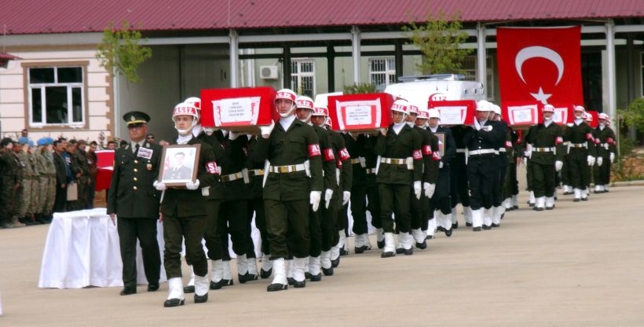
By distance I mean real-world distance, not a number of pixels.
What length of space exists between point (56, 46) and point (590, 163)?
18997mm

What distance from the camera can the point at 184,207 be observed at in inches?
505

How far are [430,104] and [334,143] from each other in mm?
6747

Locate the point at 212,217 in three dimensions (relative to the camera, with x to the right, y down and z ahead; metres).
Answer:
(-1.20, 0.59, 13.90)

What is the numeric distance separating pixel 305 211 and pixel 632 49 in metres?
37.2

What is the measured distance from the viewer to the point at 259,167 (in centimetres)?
1463

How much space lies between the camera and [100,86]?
4200cm

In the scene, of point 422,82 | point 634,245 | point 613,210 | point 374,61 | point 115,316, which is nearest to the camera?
point 115,316

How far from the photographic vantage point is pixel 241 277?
1491 centimetres

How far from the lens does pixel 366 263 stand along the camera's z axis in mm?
16609

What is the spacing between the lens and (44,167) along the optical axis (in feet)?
90.3

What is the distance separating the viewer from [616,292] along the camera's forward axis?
12.2m

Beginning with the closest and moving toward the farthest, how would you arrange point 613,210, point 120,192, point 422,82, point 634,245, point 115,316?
point 115,316 → point 120,192 → point 634,245 → point 613,210 → point 422,82

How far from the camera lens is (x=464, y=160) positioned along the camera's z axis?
72.7 feet

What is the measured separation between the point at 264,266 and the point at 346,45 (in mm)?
37408

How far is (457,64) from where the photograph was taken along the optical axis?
1623 inches

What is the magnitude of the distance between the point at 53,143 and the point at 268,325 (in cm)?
1969

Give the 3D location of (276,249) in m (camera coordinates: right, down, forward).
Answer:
(-0.49, 0.92, 13.62)

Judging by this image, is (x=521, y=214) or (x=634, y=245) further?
(x=521, y=214)

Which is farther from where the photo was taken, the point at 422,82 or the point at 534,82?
the point at 534,82

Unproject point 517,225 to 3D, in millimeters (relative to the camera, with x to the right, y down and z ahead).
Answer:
(3458, 1102, 22484)

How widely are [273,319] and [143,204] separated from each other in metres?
3.36

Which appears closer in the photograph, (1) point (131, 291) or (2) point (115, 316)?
(2) point (115, 316)
